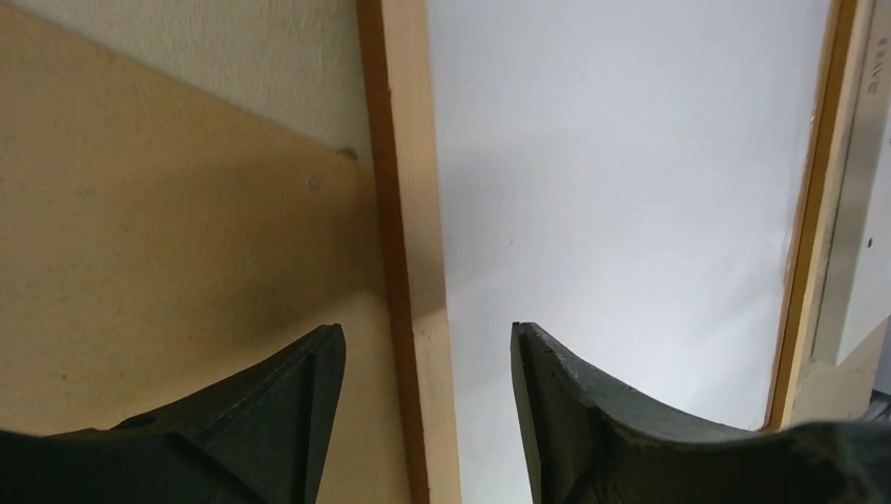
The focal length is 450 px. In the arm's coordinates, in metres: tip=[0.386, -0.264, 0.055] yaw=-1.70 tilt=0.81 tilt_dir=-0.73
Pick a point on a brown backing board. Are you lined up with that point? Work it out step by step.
Brown backing board: at (190, 242)
Where the gripper would land if it went straight down: (408, 319)
Error right in the picture: about -0.065 m
Error up in the picture: about 0.030 m
Picture right, in the arm's axes = (cos(yaw), sin(yaw)) = (cos(-1.70), sin(-1.70)) = (-0.129, -0.992)
Picture up, in the arm's axes = (-sin(yaw), cos(yaw)) = (0.992, -0.129)
Move = error right * picture right + error up * picture up = -0.065 * (-0.129, -0.992) + 0.030 * (0.992, -0.129) = (0.038, 0.061) m
Target = tip + move = (0.386, -0.264) + (0.038, 0.061) = (0.424, -0.203) m
Distance to move = sqrt(0.038^2 + 0.061^2) = 0.072 m
Lined up (within 0.02 m)? 0.072 >= 0.02, so no
